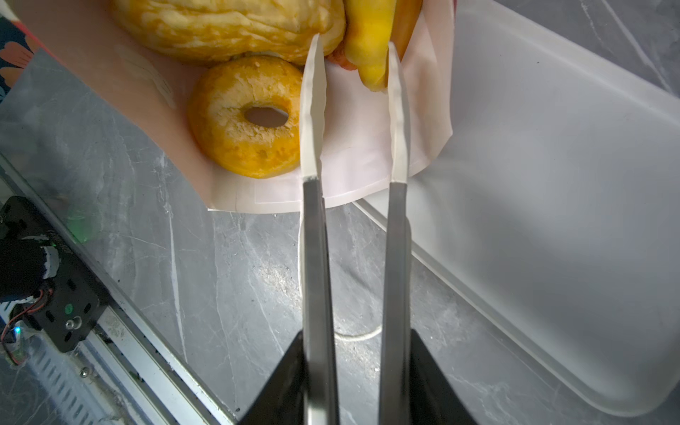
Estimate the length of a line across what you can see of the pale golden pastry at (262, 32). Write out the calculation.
Real size: about 12.6 cm
Edge pixels: (128, 32), (344, 32)
Size in the image = 344 - 128 = 216 px
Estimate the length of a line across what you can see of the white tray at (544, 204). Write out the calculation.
Real size: about 27.0 cm
Edge pixels: (544, 28), (544, 365)
Size in the image = 365 - 28 = 337 px
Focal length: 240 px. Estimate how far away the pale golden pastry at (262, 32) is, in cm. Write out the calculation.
Depth = focal length * real size / size in the image = 240 * 12.6 / 216 = 14.0 cm
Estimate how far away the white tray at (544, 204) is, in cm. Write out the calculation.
Depth = focal length * real size / size in the image = 240 * 27.0 / 337 = 19.2 cm
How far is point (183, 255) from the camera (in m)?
0.262
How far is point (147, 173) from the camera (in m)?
0.284
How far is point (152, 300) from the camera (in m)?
0.262
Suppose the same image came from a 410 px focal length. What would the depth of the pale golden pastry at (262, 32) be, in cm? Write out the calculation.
Depth = focal length * real size / size in the image = 410 * 12.6 / 216 = 23.9 cm
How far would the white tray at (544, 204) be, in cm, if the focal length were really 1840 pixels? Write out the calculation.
Depth = focal length * real size / size in the image = 1840 * 27.0 / 337 = 147.4 cm
